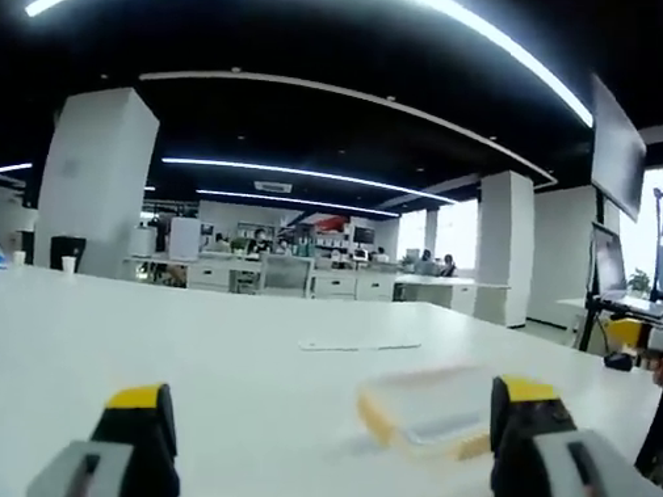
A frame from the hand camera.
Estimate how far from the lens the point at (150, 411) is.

I'd say 0.07 m.

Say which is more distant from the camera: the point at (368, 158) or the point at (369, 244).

The point at (369, 244), it's more distant.

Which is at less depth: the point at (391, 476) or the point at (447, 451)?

Looks like the point at (447, 451).

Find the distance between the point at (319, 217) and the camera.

Approximately 5.61 m.

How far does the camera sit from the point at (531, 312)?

4.11 m or so.

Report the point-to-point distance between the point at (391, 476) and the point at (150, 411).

About 0.24 m, straight-line.

